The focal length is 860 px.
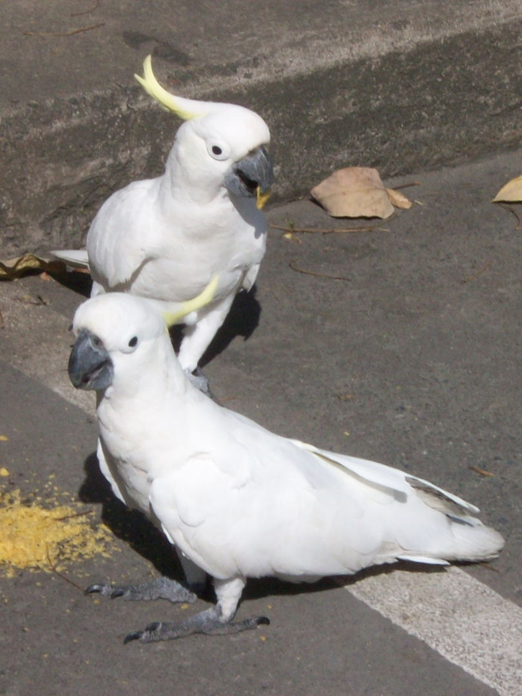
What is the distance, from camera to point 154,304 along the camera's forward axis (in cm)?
236

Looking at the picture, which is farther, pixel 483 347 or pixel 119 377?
pixel 483 347

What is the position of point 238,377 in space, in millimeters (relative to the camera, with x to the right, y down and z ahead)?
(-91, 119, 3395)

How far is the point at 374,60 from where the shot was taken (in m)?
4.25

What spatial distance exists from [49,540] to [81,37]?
99.2 inches

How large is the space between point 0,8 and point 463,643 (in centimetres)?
352

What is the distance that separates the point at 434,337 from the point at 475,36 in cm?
185

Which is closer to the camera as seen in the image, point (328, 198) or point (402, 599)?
point (402, 599)

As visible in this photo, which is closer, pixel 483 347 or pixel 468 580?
pixel 468 580

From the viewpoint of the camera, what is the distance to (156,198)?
308 centimetres

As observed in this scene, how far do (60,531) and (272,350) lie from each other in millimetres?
1266

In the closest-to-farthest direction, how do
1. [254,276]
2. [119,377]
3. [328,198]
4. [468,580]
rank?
[119,377] < [468,580] < [254,276] < [328,198]

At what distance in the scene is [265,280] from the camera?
12.9 ft

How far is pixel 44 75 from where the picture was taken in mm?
3732

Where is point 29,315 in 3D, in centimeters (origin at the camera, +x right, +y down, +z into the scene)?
(-96, -14, 356)

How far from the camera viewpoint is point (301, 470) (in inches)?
94.8

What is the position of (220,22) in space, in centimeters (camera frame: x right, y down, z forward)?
(-21, -164, 431)

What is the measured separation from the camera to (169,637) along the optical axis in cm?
234

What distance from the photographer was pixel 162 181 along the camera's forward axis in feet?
10.1

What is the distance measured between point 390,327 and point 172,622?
5.73 feet

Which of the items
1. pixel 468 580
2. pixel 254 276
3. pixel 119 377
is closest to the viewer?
pixel 119 377

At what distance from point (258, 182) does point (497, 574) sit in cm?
145

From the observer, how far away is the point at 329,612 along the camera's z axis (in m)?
2.47
